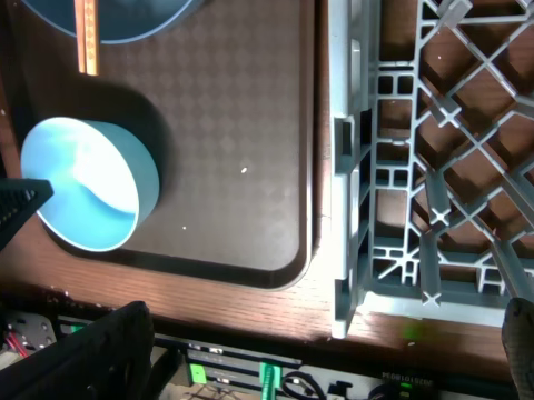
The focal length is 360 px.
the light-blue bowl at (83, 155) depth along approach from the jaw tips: 254 millimetres
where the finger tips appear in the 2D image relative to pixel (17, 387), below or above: Above
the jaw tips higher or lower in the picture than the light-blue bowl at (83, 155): Lower
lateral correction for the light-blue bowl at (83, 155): Left 226 millimetres
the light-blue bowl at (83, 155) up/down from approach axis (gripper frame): Down 33 millimetres
